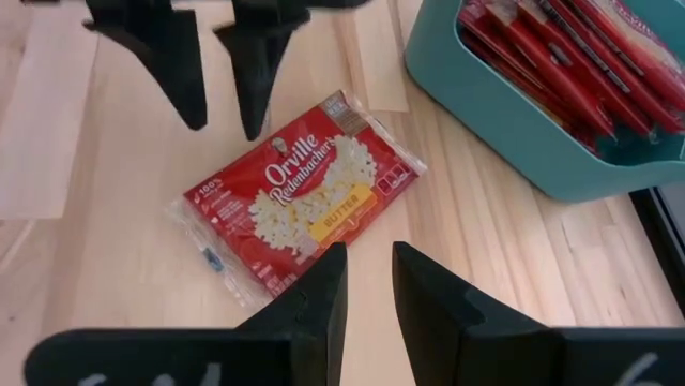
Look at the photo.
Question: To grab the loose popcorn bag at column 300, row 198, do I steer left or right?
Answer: With respect to the fingers, the loose popcorn bag at column 300, row 198 is located on the left.

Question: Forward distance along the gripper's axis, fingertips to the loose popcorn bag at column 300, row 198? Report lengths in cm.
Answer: The approach depth from the fingertips to the loose popcorn bag at column 300, row 198 is about 15.8cm.

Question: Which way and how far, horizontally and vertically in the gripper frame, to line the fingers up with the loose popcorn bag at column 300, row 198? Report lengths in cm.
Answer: To center the loose popcorn bag at column 300, row 198 on the tool axis, the gripper moves 4.2cm left and 4.3cm down.

